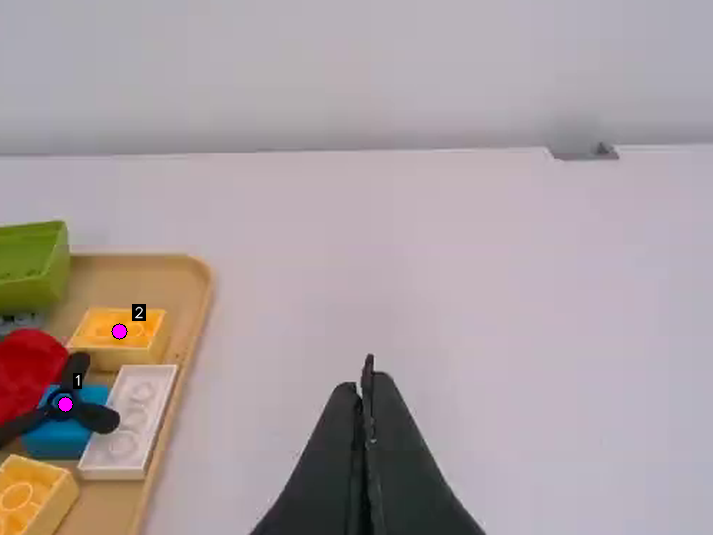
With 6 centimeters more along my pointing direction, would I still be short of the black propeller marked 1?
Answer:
Yep.
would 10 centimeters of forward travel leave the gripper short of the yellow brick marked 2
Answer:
Yep.
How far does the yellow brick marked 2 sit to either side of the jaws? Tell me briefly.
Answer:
That's 14.2 centimeters to the left.
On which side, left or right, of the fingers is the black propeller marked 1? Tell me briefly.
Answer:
It's left for the black propeller marked 1.
